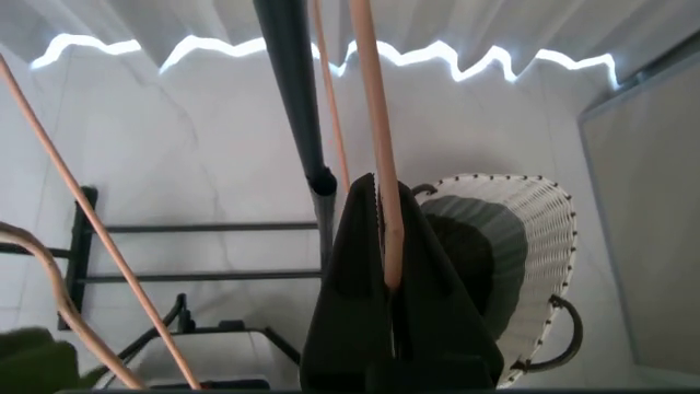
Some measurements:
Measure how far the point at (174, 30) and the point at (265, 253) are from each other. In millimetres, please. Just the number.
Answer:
751
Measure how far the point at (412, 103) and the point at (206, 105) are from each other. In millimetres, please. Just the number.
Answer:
678
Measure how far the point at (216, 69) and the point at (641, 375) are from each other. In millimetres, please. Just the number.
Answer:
1598
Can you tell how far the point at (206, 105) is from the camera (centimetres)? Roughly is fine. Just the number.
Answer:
115
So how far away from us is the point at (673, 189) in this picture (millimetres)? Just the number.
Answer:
923
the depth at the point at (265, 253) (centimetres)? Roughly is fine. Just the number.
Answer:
106
